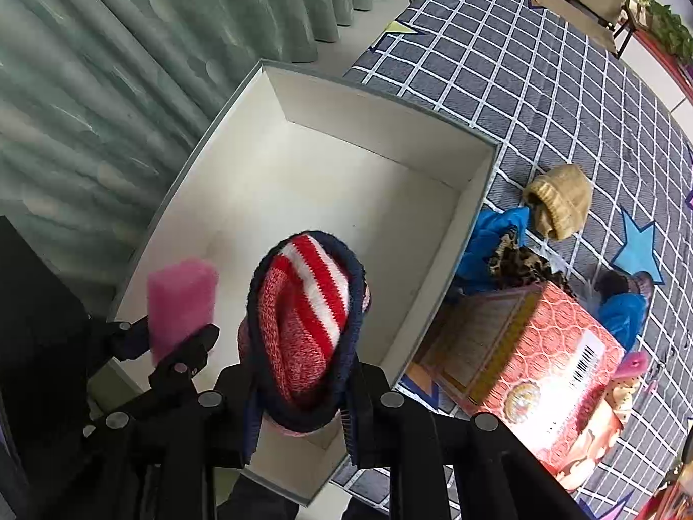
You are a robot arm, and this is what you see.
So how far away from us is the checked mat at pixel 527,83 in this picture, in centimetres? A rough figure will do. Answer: Looks like 26 cm.
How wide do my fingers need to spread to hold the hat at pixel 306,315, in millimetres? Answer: Roughly 35 mm.
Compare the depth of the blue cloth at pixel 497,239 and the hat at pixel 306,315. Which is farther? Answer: The blue cloth is the farther one.
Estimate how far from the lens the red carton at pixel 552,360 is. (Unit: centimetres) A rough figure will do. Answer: 11 cm from the camera.
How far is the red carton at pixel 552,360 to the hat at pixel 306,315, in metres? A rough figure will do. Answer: About 0.12 m, straight-line.
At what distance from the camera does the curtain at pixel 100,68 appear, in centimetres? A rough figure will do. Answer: Approximately 44 cm.
